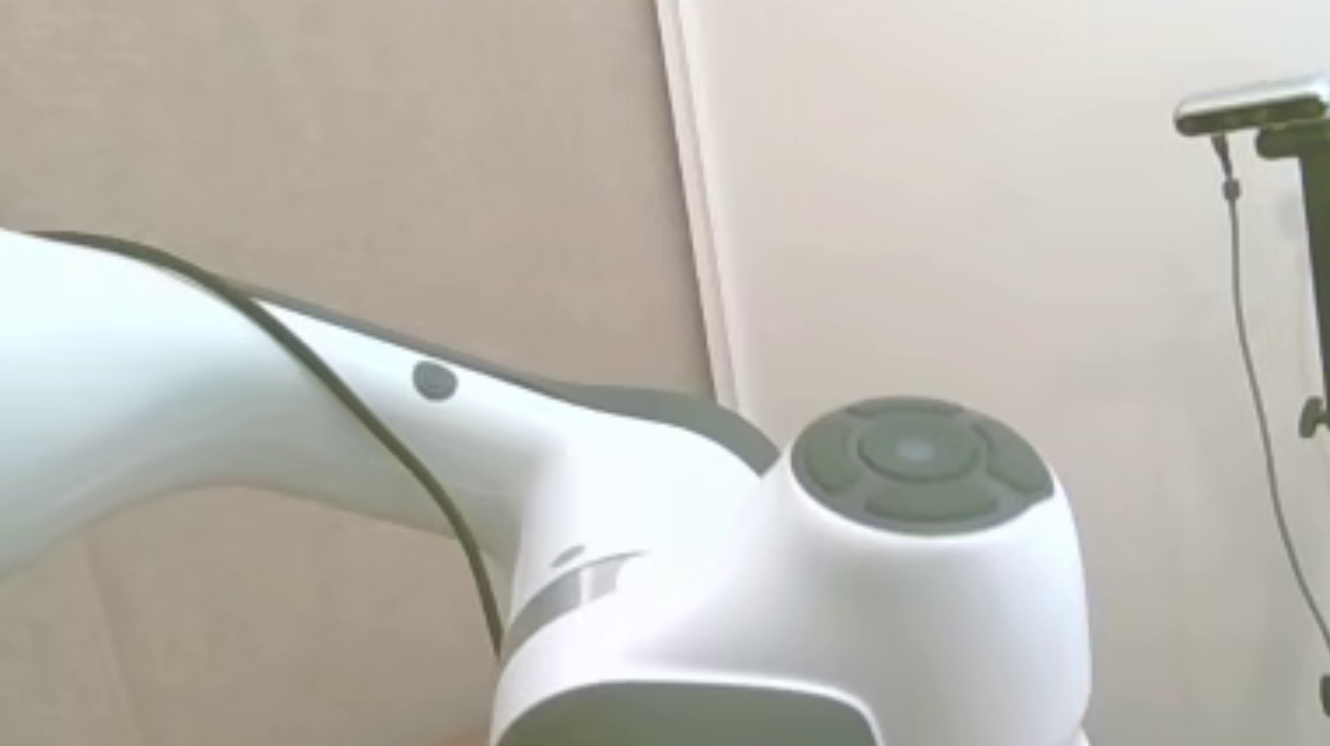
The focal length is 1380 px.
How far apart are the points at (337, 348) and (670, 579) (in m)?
0.136
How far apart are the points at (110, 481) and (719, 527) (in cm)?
16.4
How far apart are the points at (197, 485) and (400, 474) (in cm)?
6.0
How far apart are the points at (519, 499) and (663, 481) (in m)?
0.056
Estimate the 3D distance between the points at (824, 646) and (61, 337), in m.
0.205
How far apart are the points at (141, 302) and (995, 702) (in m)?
0.255
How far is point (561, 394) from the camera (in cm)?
46.9
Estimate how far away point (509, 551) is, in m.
0.466
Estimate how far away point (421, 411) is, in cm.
43.5
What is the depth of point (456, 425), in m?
0.441
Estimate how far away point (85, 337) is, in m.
0.346
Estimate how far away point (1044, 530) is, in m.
0.367
